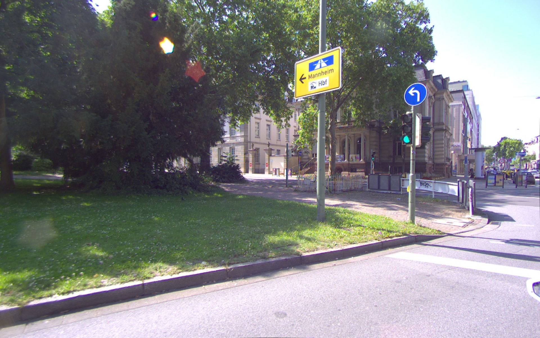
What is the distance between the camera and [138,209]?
777 centimetres

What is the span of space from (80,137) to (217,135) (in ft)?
17.9

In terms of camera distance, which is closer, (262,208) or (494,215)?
(262,208)

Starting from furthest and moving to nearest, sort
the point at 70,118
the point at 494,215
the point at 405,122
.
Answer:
the point at 494,215 > the point at 70,118 > the point at 405,122

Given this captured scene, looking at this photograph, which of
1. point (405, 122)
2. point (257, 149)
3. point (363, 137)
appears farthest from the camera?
point (257, 149)

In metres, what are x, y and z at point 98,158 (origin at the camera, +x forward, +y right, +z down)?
(13.52, -8.46, -0.59)

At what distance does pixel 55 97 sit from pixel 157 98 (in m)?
3.11

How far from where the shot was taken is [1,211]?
694 cm

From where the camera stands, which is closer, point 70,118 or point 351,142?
point 70,118

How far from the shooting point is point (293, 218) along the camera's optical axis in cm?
737

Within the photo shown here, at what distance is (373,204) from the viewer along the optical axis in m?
10.5

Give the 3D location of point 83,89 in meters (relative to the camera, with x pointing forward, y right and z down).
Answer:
(10.09, -6.88, -2.86)

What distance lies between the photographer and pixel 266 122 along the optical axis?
55.2m

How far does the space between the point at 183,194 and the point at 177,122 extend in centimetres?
293

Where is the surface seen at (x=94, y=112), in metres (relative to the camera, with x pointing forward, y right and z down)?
(9.55, -6.11, -1.93)

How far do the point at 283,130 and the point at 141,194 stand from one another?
50165mm

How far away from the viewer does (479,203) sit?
1225 cm

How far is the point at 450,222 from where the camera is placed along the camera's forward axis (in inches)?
326

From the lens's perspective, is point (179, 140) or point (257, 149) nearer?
point (179, 140)

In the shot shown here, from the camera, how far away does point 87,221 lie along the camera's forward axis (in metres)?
6.09

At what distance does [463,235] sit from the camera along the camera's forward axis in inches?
266

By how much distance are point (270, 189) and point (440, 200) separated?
27.2 feet

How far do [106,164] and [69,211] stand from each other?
3760mm
